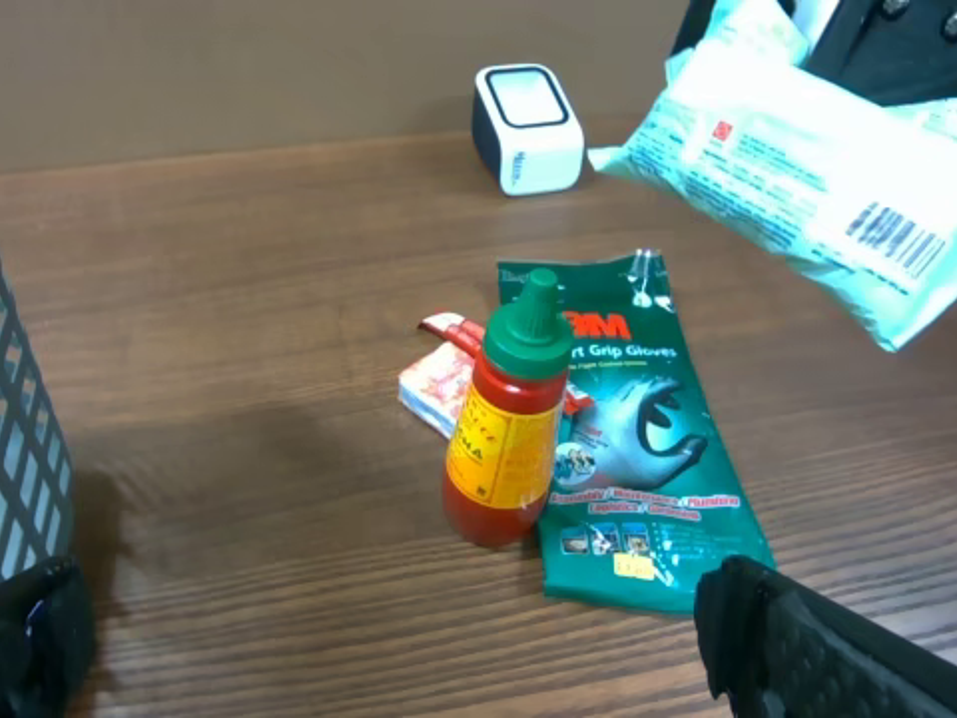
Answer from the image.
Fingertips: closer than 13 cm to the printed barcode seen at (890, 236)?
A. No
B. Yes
A.
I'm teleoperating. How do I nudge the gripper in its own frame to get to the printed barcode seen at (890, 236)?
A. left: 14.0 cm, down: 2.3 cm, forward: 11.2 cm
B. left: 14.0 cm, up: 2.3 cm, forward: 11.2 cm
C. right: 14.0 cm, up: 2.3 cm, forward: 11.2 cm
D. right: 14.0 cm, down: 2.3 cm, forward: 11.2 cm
C.
